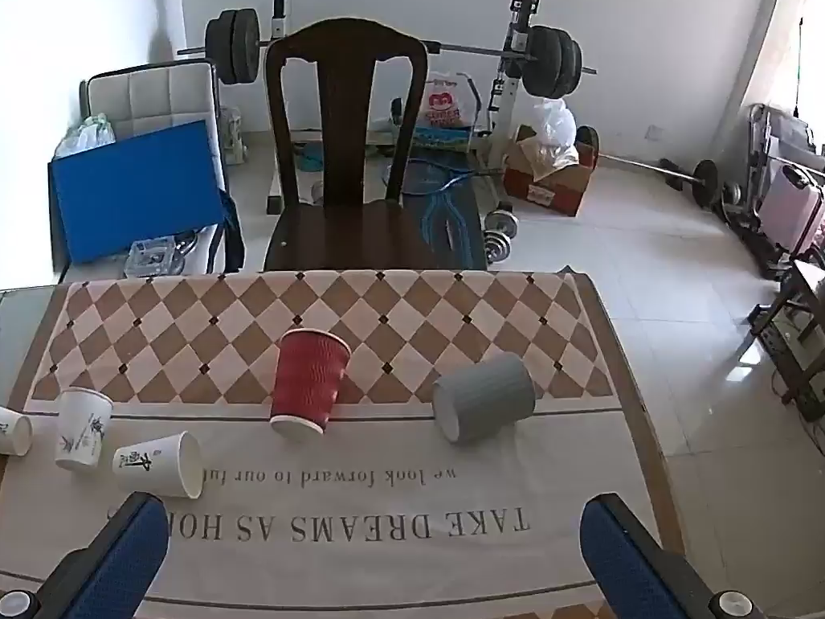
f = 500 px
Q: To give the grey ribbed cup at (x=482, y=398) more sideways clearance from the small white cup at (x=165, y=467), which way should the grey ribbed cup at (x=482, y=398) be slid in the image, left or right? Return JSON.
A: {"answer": "right"}
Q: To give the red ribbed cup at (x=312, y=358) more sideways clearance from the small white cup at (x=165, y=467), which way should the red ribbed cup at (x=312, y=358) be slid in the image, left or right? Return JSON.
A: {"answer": "right"}
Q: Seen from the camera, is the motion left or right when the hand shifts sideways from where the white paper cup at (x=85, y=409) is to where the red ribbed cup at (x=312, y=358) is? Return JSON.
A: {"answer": "right"}
